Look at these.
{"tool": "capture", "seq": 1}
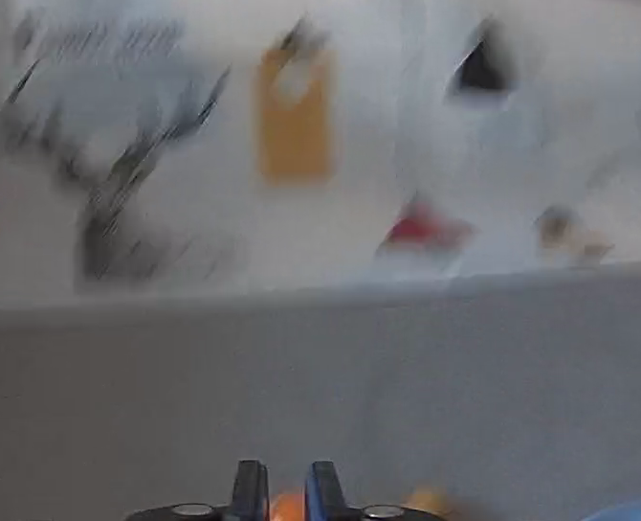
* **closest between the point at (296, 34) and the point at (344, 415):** point at (344, 415)
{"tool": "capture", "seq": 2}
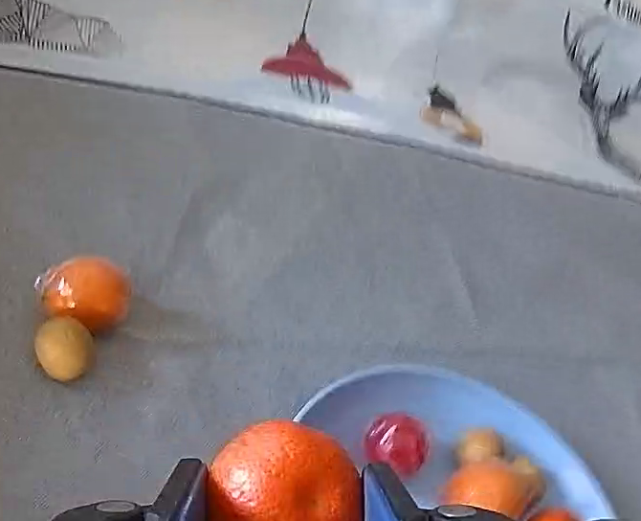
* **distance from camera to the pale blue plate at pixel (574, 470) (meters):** 0.36
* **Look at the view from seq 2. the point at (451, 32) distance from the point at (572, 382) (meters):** 0.35
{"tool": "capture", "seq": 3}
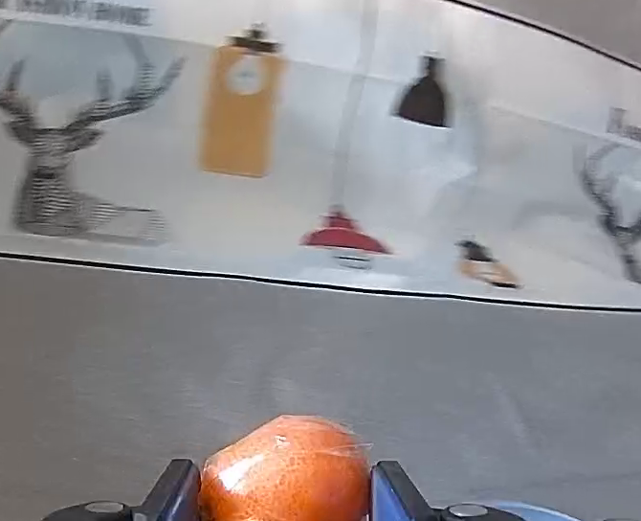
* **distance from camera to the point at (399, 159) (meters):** 0.66
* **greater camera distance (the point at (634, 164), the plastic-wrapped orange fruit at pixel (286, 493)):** point at (634, 164)
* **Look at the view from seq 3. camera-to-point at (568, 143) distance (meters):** 0.72
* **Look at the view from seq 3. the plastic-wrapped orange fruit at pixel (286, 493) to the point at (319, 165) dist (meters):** 0.52
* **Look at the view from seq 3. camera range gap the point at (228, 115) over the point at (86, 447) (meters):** 0.25
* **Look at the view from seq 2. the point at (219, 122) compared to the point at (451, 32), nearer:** point at (219, 122)
